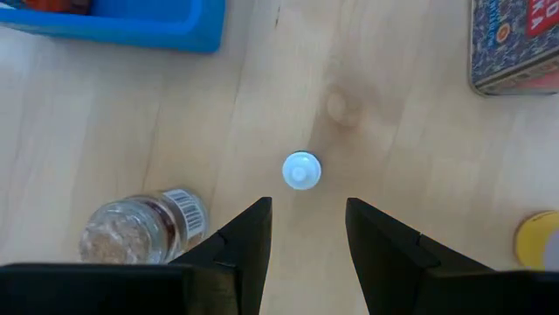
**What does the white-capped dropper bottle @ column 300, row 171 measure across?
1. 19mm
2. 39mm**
1

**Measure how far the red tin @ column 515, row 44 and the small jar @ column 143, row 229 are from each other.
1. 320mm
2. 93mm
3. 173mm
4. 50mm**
3

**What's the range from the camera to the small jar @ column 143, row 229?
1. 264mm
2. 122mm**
2

